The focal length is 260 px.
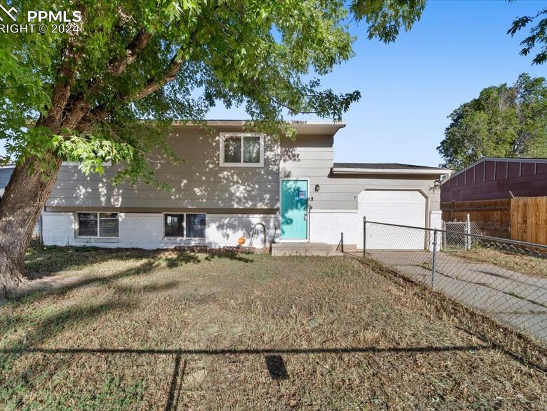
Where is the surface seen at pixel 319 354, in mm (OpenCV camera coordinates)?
(473, 1535, 2658)

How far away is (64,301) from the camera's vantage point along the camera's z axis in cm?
399

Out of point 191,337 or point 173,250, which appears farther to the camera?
point 173,250

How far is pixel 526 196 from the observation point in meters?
9.72

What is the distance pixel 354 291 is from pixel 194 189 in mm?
5672

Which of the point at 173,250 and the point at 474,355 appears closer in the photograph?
the point at 474,355

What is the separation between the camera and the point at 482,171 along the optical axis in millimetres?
12049

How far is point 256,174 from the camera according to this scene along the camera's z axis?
26.6 feet

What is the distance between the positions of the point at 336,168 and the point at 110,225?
772 cm

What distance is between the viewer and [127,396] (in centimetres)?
207

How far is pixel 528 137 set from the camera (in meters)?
21.3

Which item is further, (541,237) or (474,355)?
(541,237)

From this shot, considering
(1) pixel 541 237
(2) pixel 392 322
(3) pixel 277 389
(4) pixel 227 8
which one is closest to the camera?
(3) pixel 277 389

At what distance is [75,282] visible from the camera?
490 centimetres

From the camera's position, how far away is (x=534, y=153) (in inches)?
822

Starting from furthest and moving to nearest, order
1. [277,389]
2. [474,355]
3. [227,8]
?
[227,8], [474,355], [277,389]

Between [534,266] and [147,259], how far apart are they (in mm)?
9828

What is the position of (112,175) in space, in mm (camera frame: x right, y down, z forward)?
(-5158, -974, 8128)

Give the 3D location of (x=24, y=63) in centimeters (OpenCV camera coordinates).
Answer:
(-303, -172, 306)

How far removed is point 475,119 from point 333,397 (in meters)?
23.9

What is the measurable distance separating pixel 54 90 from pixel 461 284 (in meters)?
7.90

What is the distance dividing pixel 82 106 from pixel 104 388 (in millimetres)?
4325

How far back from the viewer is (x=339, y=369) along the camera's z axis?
2442 millimetres
